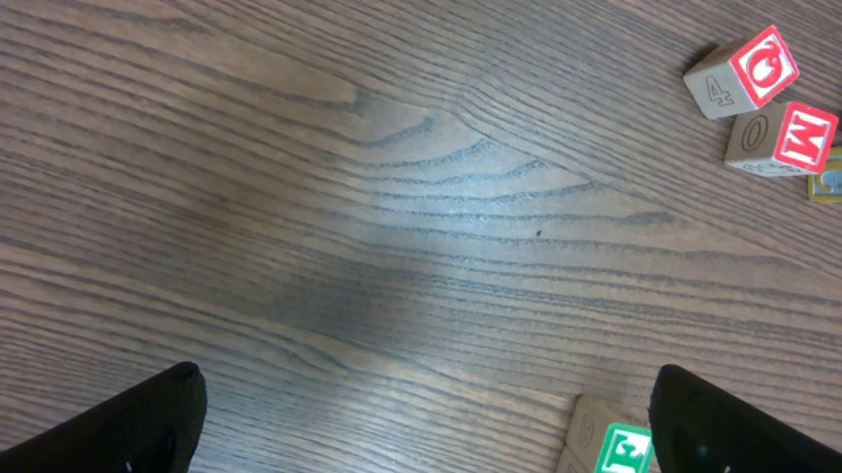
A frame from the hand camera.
Give the along-axis distance from the fingertip plane to the whitish block at [746, 71]. Give it in centimetres.
Answer:
roughly 15.0 cm
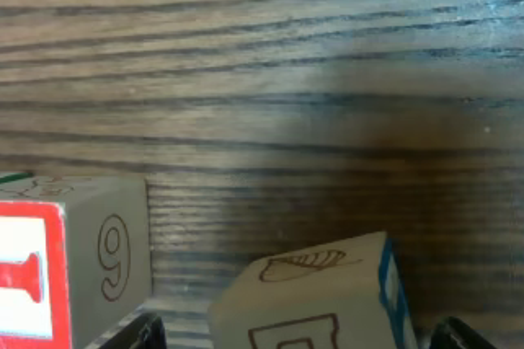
Give the along-axis distance from the fingertip plane to the pale block at [41, 237]. Give it in centimetres.
Answer:
roughly 0.7 cm
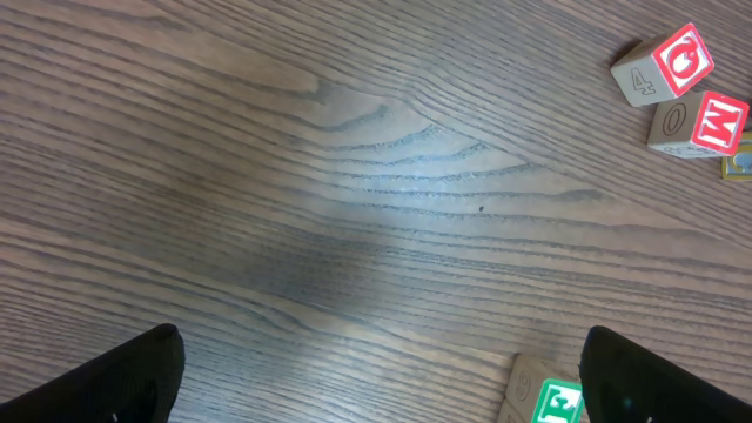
Give the along-axis distance from the fingertip plane to the green block at [565, 395]. Give it in centimetres.
Answer:
roughly 7.7 cm
